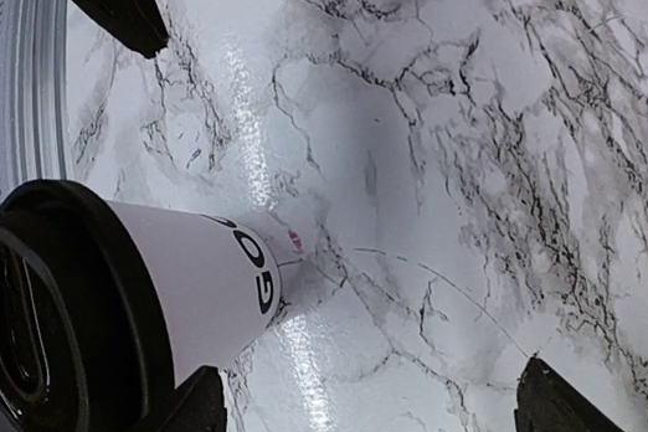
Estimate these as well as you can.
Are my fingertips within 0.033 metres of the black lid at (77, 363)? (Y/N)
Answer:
N
